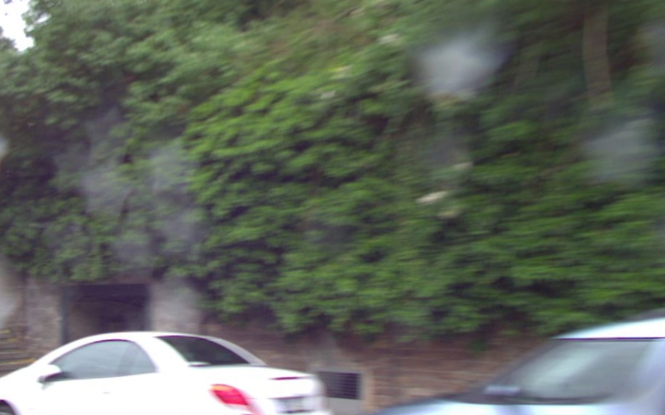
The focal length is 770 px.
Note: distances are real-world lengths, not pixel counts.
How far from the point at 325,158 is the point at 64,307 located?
698 cm

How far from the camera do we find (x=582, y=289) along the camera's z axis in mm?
8962

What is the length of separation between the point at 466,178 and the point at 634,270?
7.07 feet

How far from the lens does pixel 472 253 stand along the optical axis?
31.9 feet

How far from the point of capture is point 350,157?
10338 mm

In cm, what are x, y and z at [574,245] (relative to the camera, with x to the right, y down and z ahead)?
(251, 43, 895)

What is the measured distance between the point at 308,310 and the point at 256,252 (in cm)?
112

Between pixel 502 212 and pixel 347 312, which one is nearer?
pixel 502 212

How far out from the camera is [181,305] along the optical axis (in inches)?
482

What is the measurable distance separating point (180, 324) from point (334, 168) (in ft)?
12.1

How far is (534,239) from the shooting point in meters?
9.22

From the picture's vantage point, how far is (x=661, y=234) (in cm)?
853

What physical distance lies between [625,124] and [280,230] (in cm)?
446

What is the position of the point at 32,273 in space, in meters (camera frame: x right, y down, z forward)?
(-5.73, 1.17, 14.08)

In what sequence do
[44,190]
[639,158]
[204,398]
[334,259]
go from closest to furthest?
[204,398]
[639,158]
[334,259]
[44,190]

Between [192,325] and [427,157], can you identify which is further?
[192,325]

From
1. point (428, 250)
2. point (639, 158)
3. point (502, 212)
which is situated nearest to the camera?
point (639, 158)

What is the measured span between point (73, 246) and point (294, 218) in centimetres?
452

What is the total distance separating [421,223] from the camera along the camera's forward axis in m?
10.1

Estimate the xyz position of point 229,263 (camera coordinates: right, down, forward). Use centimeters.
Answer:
(-146, 76, 1095)

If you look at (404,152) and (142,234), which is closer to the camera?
(404,152)

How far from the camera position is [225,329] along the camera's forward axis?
11.3m

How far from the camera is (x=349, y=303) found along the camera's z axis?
10289 millimetres
